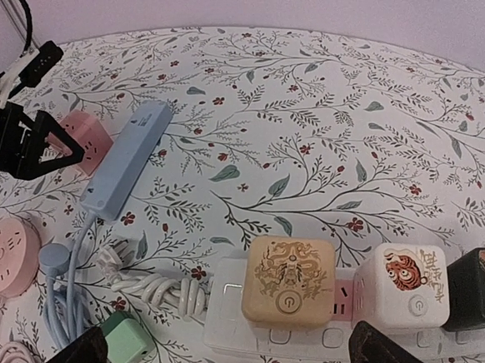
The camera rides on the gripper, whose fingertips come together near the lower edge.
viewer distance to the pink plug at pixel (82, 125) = 12 inches
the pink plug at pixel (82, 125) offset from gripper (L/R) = left 7 inches
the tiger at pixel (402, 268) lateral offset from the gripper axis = right 4 inches
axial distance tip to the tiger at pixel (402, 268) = 2 inches
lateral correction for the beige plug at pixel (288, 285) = right
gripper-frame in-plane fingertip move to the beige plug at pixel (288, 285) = right 1 inch; down 1 inch
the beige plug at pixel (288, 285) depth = 6 inches
